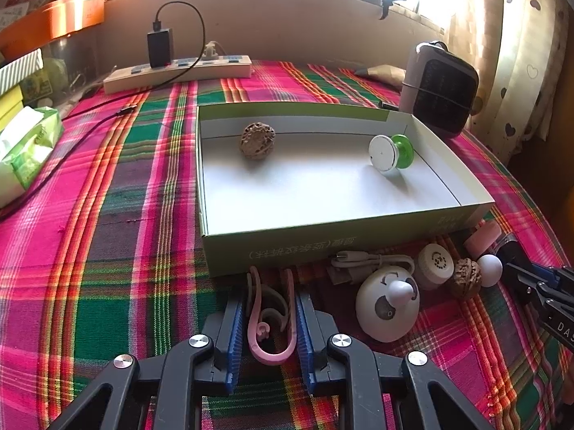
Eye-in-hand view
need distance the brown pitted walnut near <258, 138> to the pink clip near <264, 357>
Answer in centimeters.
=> about 15.1 centimeters
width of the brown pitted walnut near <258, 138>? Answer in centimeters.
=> about 2.7 centimeters
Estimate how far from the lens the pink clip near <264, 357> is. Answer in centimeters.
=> about 9.9 centimeters
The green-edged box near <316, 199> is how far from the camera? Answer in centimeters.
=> about 17.9 centimeters
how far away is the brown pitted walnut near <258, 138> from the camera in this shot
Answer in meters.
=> about 0.184 meters
